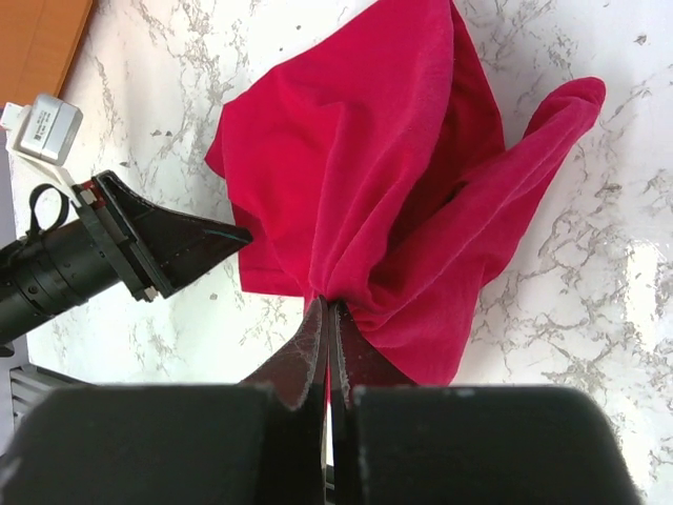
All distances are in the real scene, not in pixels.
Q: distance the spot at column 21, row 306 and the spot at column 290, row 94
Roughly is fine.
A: ~24cm
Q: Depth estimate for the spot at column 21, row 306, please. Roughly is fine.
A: ~28cm
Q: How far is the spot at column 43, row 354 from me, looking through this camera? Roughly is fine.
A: ~61cm
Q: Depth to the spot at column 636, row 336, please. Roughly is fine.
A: ~24cm
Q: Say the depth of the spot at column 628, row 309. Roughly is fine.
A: ~24cm
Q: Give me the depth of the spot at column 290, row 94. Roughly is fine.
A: ~30cm
